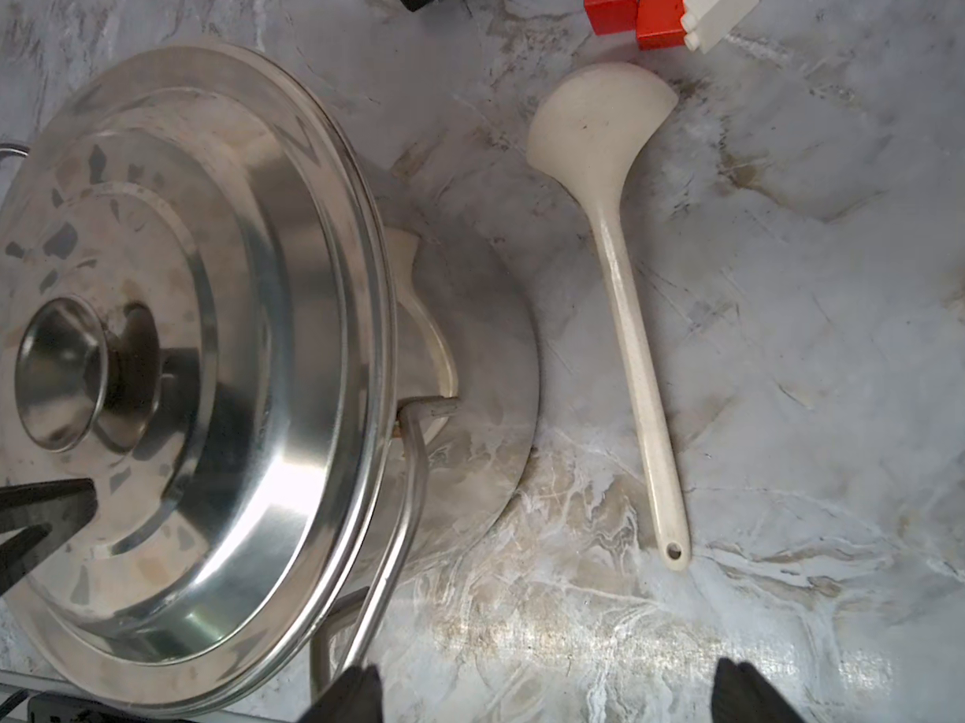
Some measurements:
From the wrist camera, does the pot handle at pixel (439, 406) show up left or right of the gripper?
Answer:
left
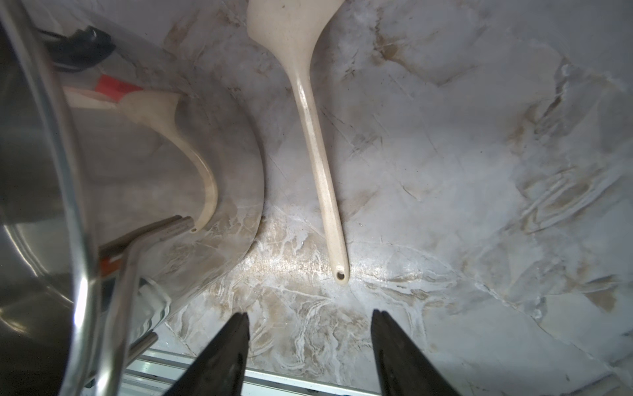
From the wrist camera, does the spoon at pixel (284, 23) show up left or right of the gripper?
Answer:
left
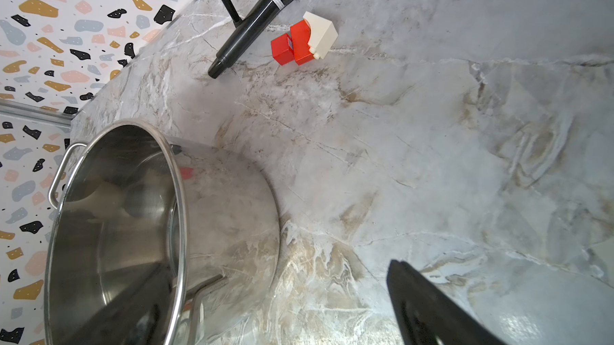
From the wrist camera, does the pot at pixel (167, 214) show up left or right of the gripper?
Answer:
left
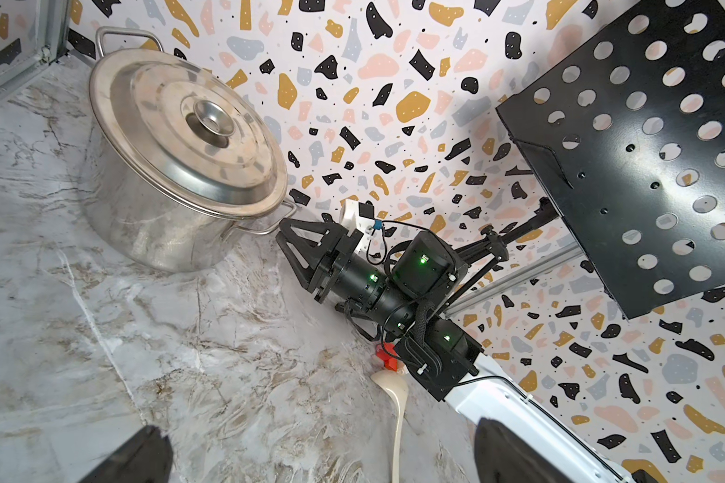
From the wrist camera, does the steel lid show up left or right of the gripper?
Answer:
left
